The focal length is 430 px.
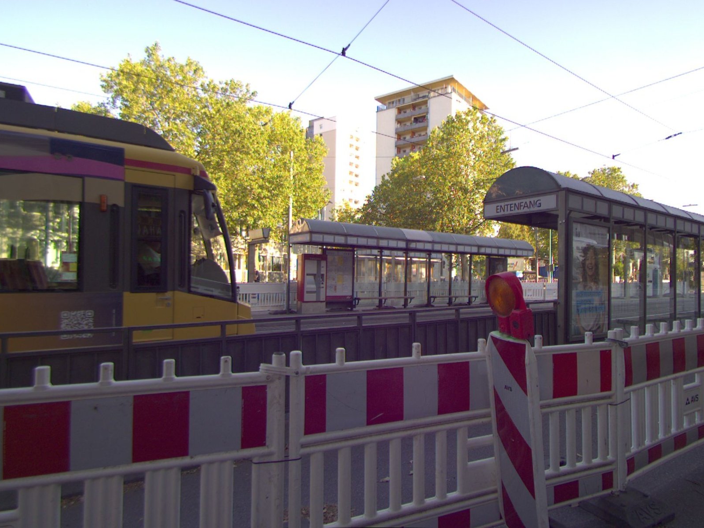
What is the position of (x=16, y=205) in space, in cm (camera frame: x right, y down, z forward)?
(-353, -59, 484)

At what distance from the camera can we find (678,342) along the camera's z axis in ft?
10.4

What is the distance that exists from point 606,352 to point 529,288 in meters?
16.9

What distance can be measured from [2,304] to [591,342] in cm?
798

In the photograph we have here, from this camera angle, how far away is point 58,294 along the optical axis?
5047mm

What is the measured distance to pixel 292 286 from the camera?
15409mm

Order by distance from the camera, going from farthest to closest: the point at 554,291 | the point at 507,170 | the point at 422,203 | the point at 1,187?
the point at 422,203 > the point at 507,170 > the point at 554,291 > the point at 1,187

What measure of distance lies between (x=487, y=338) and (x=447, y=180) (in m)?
38.2

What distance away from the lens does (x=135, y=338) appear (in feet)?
17.9

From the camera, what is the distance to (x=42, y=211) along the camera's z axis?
16.4ft

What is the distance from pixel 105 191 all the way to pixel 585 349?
23.7 feet

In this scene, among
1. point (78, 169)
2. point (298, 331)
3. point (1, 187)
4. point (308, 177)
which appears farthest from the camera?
point (308, 177)

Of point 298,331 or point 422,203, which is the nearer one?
point 298,331

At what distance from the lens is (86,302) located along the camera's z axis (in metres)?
5.19

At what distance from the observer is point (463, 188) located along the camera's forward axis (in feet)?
145

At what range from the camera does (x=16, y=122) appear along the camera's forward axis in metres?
5.03

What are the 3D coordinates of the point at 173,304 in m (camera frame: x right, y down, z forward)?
(-2.28, 0.51, 5.76)

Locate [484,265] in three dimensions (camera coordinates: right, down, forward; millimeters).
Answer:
(6489, 79, 20694)

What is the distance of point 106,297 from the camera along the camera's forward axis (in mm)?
5298

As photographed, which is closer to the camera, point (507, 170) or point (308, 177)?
point (507, 170)

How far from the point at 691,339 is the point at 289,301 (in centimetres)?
1307

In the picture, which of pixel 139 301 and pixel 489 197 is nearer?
pixel 139 301

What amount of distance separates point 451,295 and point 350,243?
6.30 m
